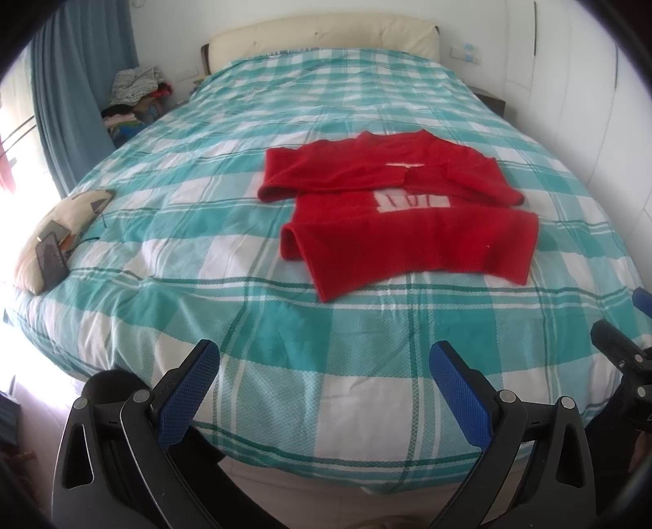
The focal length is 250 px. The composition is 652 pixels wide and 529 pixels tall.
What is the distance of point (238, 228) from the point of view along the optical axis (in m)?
0.336

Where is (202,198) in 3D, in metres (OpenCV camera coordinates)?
(-0.213, -0.129, 0.400)

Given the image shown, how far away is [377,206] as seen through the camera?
33.1cm

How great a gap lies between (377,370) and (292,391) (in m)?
0.073

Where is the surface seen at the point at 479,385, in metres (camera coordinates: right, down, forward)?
(0.054, 0.040, 0.068)

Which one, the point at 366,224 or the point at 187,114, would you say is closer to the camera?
the point at 366,224

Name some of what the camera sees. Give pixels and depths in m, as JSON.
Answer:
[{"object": "red sweater", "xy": [408, 216], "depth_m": 0.276}, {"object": "checked bed", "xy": [245, 309], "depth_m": 0.246}]

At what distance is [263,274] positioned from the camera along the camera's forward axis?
0.275m

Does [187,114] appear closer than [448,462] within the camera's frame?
No

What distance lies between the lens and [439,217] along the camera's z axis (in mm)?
270

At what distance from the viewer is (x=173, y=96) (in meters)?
1.531

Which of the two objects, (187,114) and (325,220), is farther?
(187,114)

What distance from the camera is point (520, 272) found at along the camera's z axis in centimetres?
23.1

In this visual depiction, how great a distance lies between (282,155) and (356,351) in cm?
34.6

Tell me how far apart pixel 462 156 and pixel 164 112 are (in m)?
2.331

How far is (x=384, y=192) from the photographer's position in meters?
0.349

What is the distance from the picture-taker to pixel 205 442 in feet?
0.568

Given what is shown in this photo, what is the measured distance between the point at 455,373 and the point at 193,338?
22.6 centimetres
